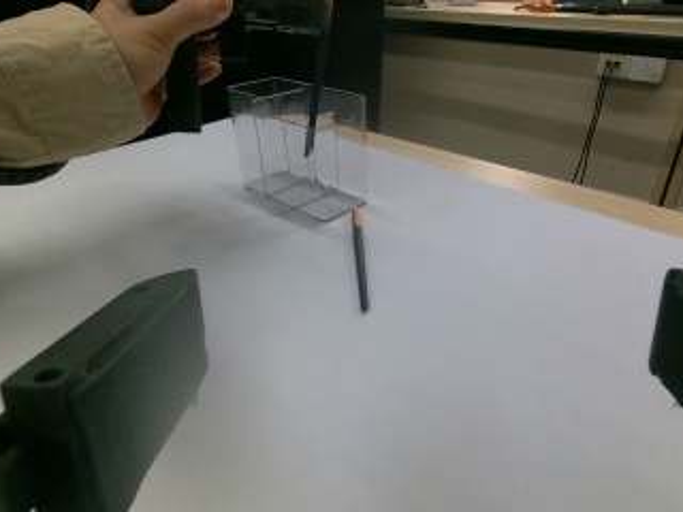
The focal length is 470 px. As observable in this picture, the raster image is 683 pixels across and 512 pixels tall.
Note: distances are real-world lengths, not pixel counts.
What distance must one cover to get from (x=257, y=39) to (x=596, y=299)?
1.088 meters

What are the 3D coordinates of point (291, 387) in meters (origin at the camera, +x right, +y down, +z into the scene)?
(-0.027, 0.071, 0.255)

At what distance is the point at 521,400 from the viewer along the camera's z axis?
233 mm

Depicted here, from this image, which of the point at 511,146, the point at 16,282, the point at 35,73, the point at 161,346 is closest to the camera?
the point at 161,346

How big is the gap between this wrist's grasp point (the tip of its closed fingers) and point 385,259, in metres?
0.248

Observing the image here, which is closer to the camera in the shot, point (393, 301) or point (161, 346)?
point (161, 346)

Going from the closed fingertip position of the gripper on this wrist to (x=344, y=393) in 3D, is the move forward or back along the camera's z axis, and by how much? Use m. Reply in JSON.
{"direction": "forward", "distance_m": 0.136}

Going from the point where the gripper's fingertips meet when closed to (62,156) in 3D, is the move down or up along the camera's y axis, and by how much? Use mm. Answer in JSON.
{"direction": "up", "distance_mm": 72}

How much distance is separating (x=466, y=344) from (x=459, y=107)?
1512 mm

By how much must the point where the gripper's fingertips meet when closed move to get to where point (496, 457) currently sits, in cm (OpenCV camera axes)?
(5.2, 8.6, 9.5)

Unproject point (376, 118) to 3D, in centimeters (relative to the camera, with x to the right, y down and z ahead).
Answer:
(11.9, -45.6, 153.3)

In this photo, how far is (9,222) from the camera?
45.0cm

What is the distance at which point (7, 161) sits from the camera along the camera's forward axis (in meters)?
0.310

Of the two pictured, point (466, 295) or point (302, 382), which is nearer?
point (302, 382)

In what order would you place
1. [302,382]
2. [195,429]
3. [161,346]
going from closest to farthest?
1. [161,346]
2. [195,429]
3. [302,382]

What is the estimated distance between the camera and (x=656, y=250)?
346mm

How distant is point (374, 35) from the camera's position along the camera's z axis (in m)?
1.406

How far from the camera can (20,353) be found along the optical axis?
295 millimetres

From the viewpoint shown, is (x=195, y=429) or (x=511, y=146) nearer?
(x=195, y=429)

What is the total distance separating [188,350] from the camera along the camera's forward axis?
8.1cm

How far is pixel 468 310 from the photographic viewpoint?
0.300 meters

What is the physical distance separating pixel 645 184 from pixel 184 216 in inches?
55.69

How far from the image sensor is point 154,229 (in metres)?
0.423

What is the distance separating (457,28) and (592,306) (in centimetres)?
124.9

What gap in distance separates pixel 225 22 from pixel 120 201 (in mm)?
214

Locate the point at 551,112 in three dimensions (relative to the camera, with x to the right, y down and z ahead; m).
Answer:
(0.669, -0.459, 1.417)

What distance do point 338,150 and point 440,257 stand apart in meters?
0.126
